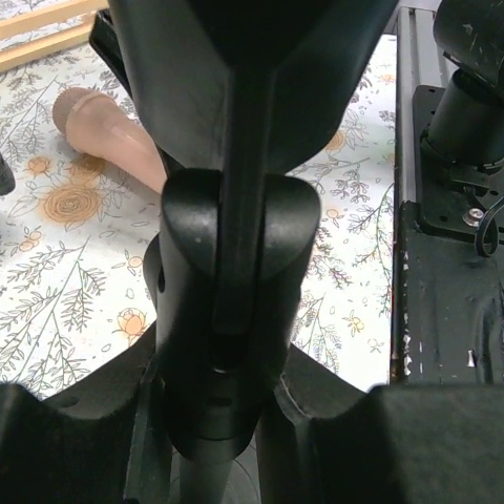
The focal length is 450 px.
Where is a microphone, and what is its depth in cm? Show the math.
Position in the image: (107, 131)
Edges: (102, 158), (125, 113)
Size in the image = sqrt((125 - 102)^2 + (158 - 113)^2) = 51 px
Real size: about 3.7 cm
Distance from the camera = focal length * real size / size in the image = 450 * 3.7 / 51 = 32.6 cm
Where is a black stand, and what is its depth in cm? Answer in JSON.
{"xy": [236, 261], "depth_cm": 5.9}
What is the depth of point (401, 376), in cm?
25.4
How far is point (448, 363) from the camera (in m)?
0.26
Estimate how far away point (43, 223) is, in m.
0.32
